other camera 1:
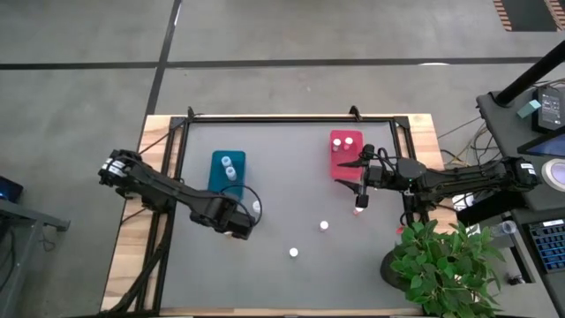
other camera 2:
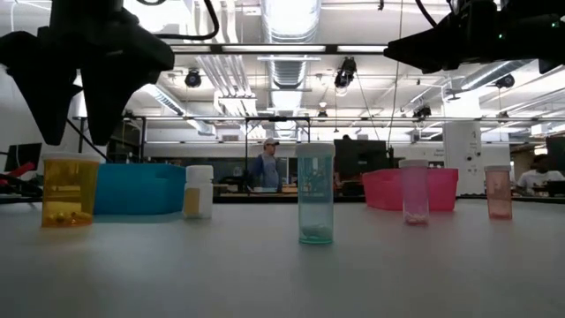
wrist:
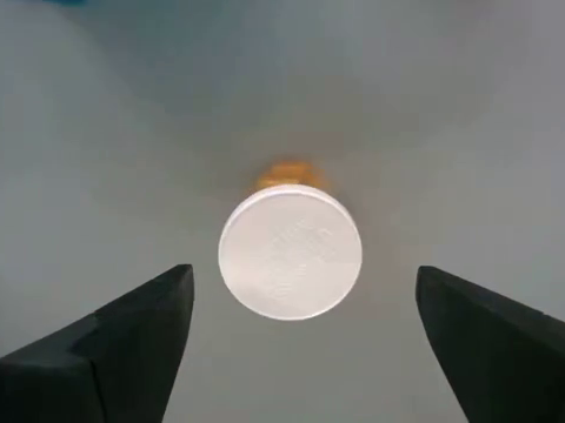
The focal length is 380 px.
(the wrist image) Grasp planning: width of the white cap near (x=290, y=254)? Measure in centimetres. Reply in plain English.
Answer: The white cap near (x=290, y=254) measures 4.3 cm across.
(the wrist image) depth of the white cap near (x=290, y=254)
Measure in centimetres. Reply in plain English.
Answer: The camera sees the white cap near (x=290, y=254) at a depth of 11.2 cm.
